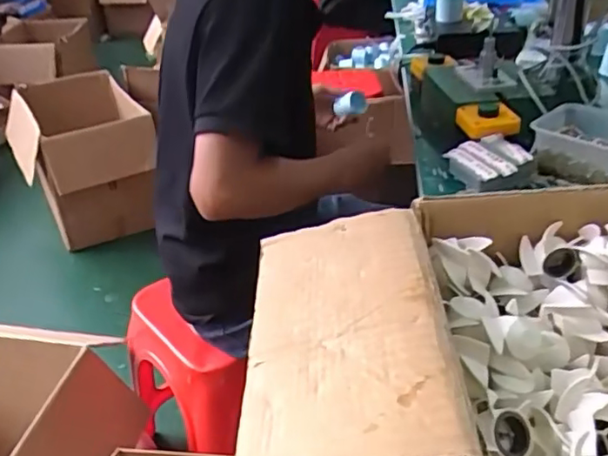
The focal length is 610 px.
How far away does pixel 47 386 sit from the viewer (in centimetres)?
102.1

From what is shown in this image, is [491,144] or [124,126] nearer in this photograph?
[491,144]

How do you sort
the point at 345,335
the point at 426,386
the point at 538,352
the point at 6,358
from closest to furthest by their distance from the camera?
1. the point at 426,386
2. the point at 345,335
3. the point at 538,352
4. the point at 6,358

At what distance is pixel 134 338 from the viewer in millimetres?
1090

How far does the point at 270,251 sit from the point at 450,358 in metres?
0.16

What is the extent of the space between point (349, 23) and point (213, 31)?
1.75m

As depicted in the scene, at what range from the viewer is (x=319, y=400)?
0.28 meters

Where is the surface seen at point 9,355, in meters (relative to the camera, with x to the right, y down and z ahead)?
(-0.517, 0.223, 1.050)

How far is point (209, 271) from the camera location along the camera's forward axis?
87.4 centimetres

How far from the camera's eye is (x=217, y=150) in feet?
2.48

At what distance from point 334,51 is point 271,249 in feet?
6.68

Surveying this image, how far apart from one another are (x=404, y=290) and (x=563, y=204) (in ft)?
0.49

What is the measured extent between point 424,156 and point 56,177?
133.6cm

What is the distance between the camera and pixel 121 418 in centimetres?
102.9

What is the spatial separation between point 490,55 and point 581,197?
0.53 m

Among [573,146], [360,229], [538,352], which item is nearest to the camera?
[538,352]

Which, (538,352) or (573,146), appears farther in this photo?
(573,146)

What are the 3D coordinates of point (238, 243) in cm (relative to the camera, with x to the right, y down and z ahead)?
(-8.8, 2.0, 81.3)

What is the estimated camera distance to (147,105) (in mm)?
2052

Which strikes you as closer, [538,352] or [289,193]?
[538,352]

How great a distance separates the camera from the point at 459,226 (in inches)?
16.49

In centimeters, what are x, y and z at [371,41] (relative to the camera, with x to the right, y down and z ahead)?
(24.8, -68.3, 224.0)

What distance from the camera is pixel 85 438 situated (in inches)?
40.11
